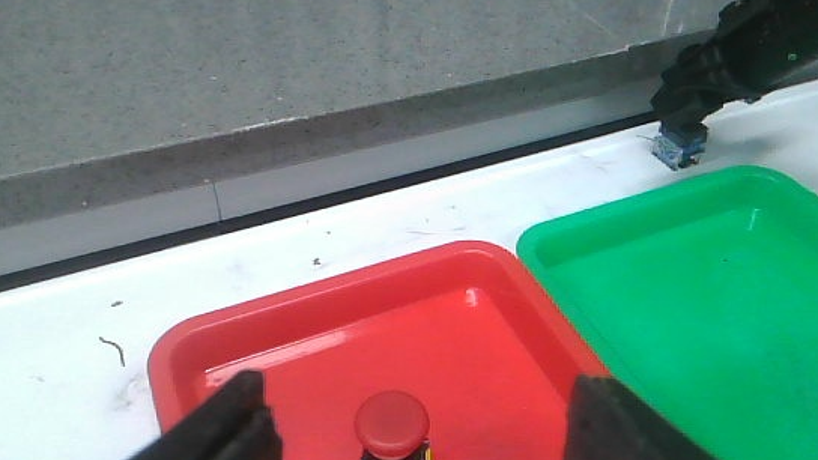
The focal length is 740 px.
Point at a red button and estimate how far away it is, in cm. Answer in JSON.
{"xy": [391, 423], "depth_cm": 37.5}
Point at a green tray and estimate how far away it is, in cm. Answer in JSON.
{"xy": [722, 289], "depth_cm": 56.2}
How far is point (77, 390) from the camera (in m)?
0.483
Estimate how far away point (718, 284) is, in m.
0.565
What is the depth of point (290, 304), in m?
0.501
